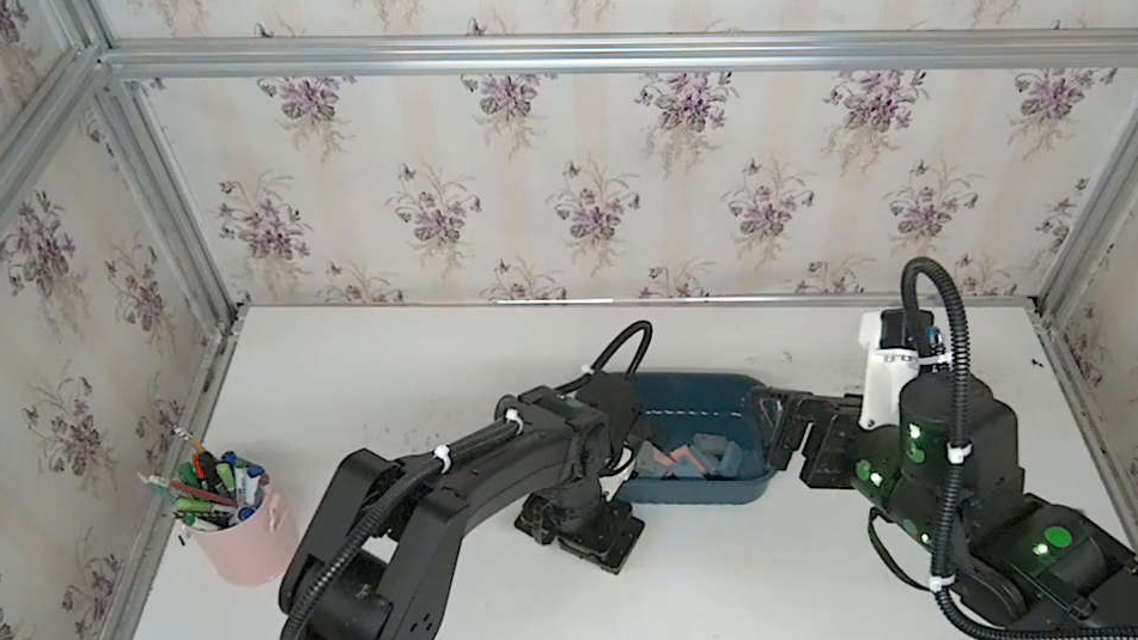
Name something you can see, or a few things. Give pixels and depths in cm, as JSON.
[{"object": "coloured pens in cup", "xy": [212, 491], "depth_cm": 90.2}]
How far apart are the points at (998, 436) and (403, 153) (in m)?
0.806
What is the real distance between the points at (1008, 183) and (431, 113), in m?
0.731
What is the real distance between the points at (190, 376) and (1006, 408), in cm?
103.8
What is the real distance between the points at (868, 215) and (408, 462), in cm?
80.5
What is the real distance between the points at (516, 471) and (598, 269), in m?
0.611
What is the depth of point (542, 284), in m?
1.227
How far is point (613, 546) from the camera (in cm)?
87.0
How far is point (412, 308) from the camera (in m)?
1.238
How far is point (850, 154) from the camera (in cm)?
110.6
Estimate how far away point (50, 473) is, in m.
0.899
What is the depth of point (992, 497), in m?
0.544
